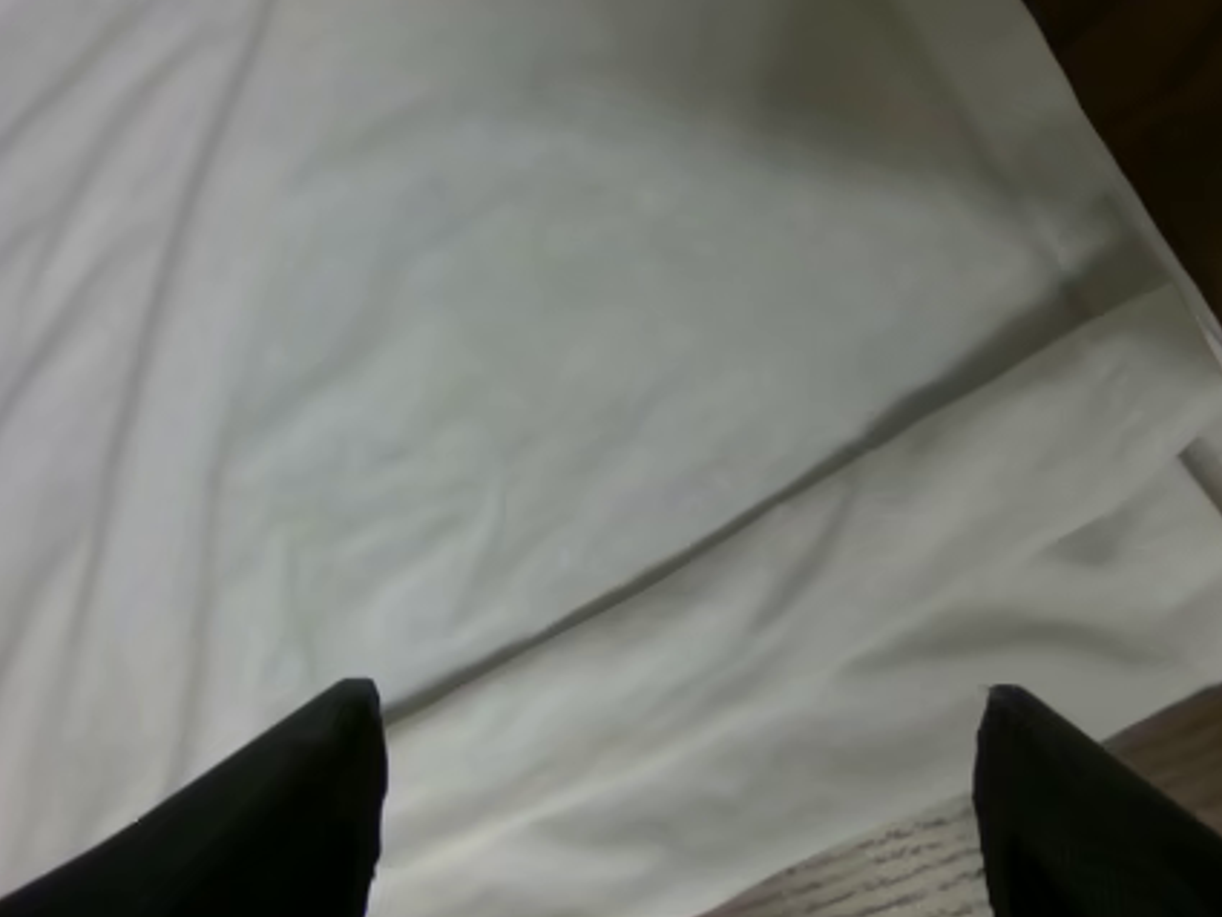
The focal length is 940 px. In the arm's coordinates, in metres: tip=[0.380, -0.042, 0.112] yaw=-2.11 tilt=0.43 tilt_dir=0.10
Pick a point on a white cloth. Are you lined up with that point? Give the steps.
White cloth: at (380, 242)
Where the gripper would land: (824, 527)
Error right in the picture ~ -0.111 m
Error up in the picture ~ 0.065 m
Picture right, in the arm's axes = (cos(yaw), sin(yaw)) = (cos(-2.11), sin(-2.11)) = (-0.513, -0.858)
Picture up, in the arm's axes = (-sin(yaw), cos(yaw)) = (0.858, -0.513)
Move = error right * picture right + error up * picture up = -0.111 * (-0.513, -0.858) + 0.065 * (0.858, -0.513) = (0.113, 0.062) m
Goal = tip + move = (0.380, -0.042) + (0.113, 0.062) = (0.493, 0.020) m
Length of the move = sqrt(0.113**2 + 0.062**2) = 0.129 m
Lined up (within 0.02 m)? 0.129 >= 0.02, so no
